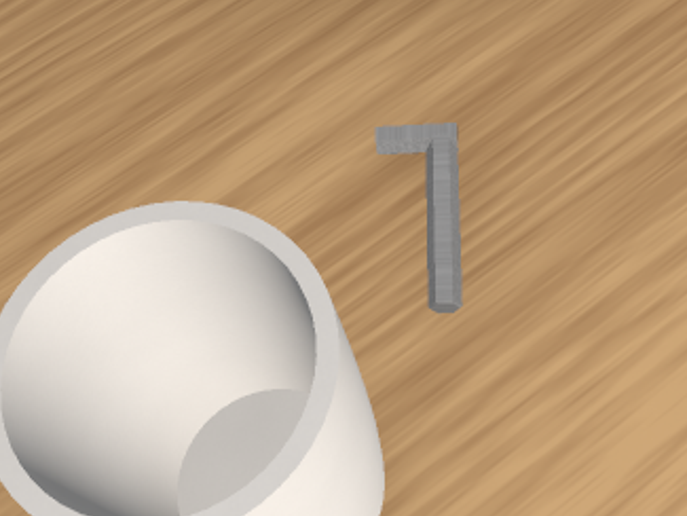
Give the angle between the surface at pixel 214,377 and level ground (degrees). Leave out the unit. 86
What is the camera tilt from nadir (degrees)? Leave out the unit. 27
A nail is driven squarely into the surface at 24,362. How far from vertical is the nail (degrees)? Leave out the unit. 90
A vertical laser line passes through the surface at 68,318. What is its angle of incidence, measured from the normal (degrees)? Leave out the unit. 90
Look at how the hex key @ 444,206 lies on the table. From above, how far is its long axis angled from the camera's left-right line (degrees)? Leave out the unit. 89
